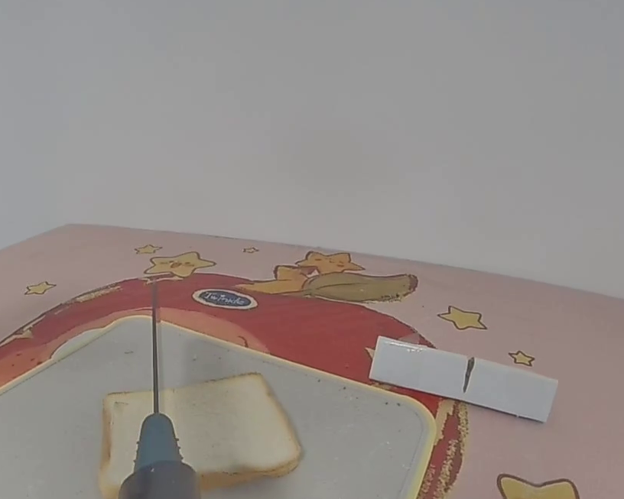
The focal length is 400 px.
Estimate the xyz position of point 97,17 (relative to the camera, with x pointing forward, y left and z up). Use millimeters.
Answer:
(512, 294, 371)

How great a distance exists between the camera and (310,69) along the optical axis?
0.458 meters

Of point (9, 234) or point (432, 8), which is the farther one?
point (9, 234)

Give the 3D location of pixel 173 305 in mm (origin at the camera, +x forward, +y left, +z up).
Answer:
(347, 125, -50)

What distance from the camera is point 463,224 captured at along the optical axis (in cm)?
45.4

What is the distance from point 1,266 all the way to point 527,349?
24.18 inches

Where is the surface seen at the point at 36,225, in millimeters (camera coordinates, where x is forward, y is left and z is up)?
(675, 543, 65)

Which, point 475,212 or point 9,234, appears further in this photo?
point 9,234

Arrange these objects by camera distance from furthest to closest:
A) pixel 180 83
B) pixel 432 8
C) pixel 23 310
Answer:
1. pixel 180 83
2. pixel 432 8
3. pixel 23 310

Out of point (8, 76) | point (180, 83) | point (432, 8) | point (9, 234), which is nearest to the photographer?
point (432, 8)

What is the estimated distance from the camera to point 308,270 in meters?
0.441

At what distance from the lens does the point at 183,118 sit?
522mm

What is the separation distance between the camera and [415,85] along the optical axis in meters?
0.431

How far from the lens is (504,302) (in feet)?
1.269

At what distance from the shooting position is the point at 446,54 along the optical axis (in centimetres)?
41.3

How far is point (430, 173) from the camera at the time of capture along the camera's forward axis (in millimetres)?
451

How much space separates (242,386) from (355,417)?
0.068m

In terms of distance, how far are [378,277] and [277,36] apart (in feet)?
0.974

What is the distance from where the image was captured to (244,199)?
0.528 meters

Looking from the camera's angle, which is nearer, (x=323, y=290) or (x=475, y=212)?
(x=323, y=290)

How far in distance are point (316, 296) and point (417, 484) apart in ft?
0.716

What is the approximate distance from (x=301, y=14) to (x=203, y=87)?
0.155 metres

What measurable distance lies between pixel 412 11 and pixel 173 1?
0.300 m
